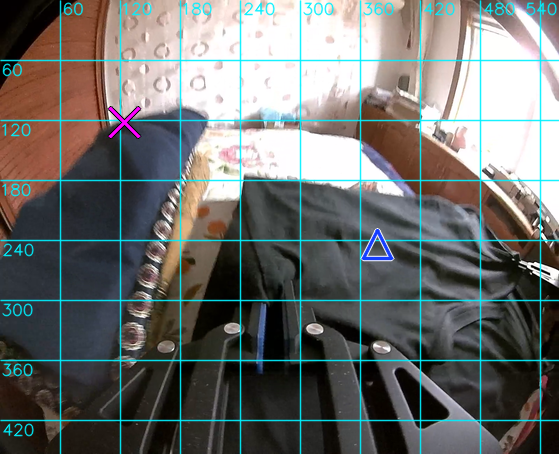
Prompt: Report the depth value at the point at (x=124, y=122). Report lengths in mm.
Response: approximately 168 mm

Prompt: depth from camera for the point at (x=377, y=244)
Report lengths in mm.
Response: approximately 220 mm

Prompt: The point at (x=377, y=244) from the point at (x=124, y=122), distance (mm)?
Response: approximately 312 mm

